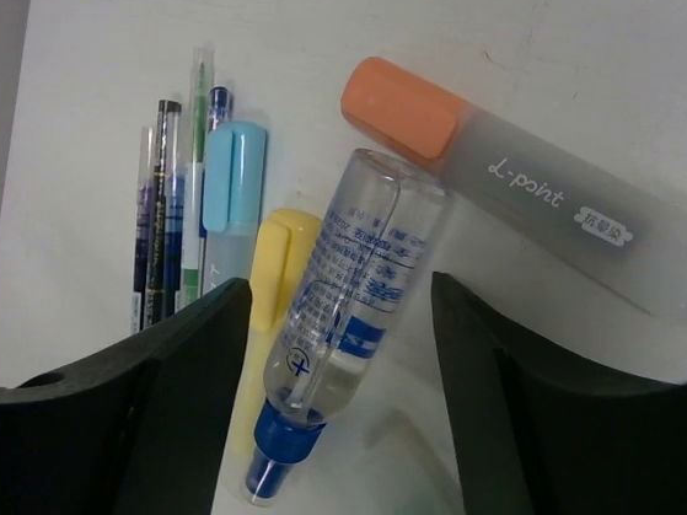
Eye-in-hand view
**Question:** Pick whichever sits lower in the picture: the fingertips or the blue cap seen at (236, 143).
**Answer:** the fingertips

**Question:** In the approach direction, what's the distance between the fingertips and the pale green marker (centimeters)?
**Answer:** 12.3 cm

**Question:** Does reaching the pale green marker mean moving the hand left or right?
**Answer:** left

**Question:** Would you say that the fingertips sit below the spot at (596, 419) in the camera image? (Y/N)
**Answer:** N

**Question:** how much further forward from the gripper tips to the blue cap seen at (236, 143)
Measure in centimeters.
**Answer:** 6.5 cm

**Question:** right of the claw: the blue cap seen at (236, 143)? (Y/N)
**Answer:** N

